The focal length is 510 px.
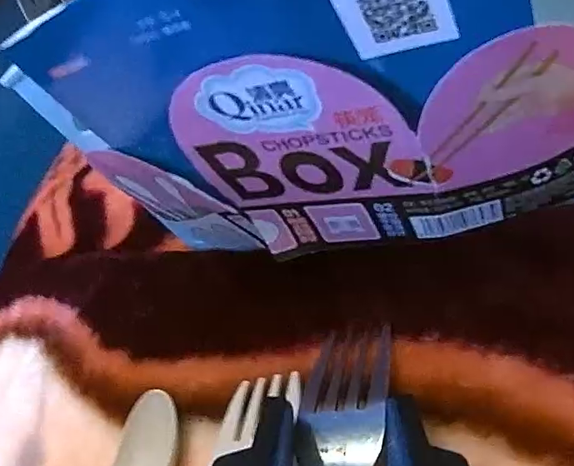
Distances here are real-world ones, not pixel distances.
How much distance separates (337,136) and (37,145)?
2.121 feet

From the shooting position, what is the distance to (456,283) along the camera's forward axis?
135mm

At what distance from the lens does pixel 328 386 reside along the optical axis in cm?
13.1

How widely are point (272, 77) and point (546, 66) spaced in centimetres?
5.7

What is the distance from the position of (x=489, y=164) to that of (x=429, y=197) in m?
0.019

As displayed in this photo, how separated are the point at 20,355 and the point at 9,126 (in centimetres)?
48.3

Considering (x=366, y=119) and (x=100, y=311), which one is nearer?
(x=366, y=119)

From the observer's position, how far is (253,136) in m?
0.124

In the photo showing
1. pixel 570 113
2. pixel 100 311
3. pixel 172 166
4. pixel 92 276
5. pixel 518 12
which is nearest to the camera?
pixel 518 12

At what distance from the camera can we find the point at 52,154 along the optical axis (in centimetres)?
66.5

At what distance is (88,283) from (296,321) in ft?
0.442

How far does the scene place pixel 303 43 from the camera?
0.095 meters

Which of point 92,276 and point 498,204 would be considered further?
point 92,276

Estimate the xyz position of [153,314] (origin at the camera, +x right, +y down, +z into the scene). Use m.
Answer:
(-0.054, 0.032, 0.199)

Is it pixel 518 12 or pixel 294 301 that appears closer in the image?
pixel 518 12

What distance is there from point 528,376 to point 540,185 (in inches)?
2.01

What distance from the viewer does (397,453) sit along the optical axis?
9.5 centimetres

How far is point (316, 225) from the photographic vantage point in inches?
6.11

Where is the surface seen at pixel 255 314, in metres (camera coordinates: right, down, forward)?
(-0.011, 0.027, 0.169)

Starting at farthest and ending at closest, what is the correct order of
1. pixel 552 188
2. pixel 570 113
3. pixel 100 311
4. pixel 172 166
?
1. pixel 100 311
2. pixel 172 166
3. pixel 552 188
4. pixel 570 113

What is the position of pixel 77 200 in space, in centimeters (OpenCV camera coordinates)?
(-14.2, -2.4, 32.7)

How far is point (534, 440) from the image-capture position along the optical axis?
9.8 cm

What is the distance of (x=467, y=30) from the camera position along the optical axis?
8.6 cm
